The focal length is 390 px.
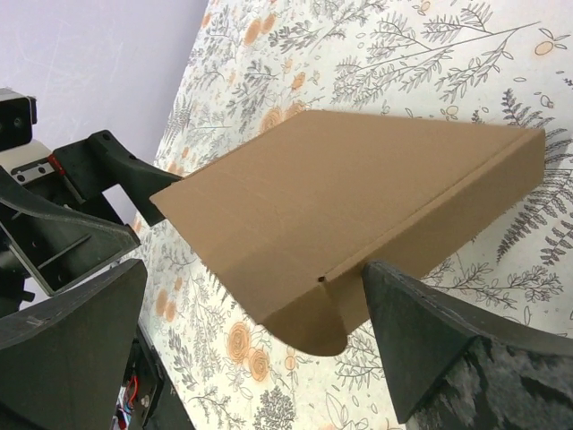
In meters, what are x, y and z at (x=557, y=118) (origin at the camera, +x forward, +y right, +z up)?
(0.215, 0.143, 0.051)

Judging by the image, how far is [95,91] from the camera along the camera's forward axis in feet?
2.284

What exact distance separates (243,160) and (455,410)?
23.7cm

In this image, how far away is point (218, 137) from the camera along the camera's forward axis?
0.538 meters

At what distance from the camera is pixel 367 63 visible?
34.1 cm

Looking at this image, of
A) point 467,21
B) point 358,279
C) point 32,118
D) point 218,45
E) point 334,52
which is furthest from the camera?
point 218,45

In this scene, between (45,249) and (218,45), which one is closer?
(45,249)

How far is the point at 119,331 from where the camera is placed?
0.384ft

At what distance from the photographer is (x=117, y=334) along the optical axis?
116 millimetres

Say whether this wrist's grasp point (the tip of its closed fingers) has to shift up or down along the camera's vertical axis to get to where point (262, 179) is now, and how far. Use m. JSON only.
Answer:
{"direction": "up", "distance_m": 0.043}

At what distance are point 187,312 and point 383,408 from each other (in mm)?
297

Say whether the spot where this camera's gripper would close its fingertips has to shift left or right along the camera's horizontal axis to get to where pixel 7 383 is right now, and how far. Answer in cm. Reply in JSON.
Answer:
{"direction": "left", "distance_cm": 3.7}

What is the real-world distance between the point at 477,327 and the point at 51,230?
0.887ft

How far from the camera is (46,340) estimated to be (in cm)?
7.6

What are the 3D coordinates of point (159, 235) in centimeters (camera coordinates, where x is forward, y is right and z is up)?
(62.0, -20.8, -3.3)

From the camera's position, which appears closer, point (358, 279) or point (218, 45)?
point (358, 279)

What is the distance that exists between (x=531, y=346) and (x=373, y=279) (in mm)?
72

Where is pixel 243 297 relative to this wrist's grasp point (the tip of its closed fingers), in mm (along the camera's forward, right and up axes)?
(7, -5, -13)

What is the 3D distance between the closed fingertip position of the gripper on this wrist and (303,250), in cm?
2.9

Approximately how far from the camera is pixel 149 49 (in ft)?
2.390

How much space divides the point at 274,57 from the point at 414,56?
213mm

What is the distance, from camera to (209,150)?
1.816 ft

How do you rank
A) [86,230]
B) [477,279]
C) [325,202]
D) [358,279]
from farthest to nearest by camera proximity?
[86,230] → [477,279] → [325,202] → [358,279]

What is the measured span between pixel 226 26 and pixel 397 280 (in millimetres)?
609

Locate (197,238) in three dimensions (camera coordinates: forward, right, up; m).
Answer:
(0.211, -0.050, -0.013)

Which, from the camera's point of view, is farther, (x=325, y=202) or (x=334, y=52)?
(x=334, y=52)

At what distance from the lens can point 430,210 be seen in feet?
0.546
